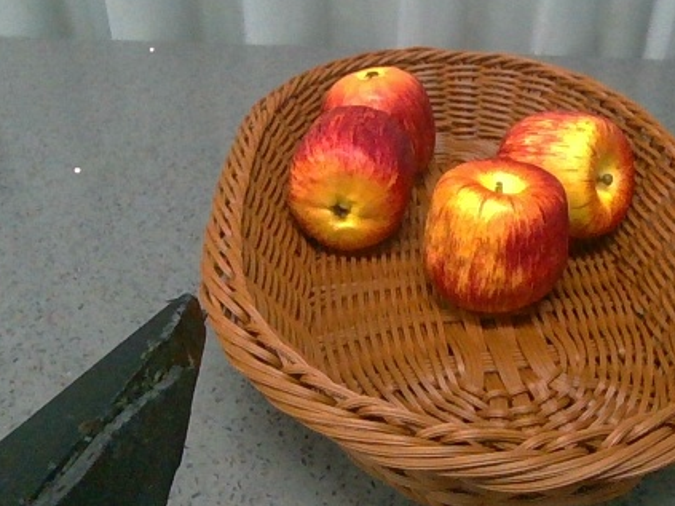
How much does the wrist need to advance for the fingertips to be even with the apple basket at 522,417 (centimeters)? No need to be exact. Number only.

9

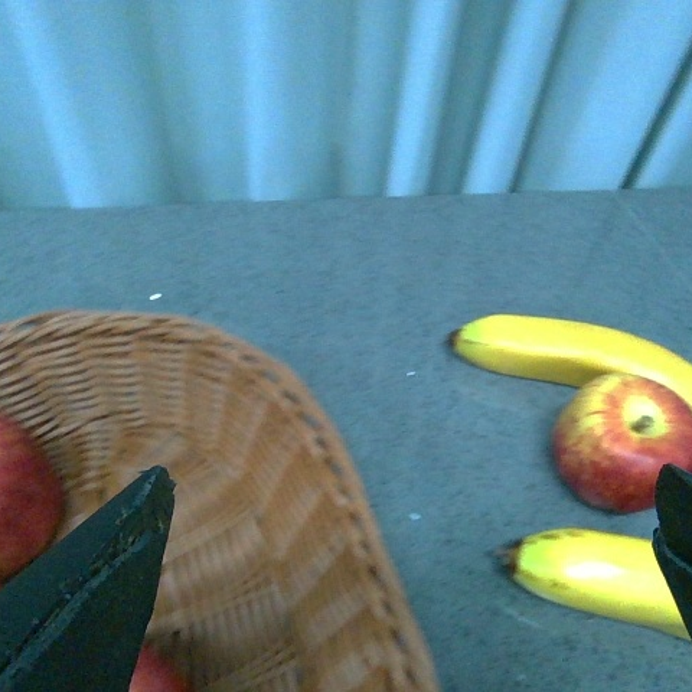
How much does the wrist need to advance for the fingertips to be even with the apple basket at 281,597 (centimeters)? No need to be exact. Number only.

9

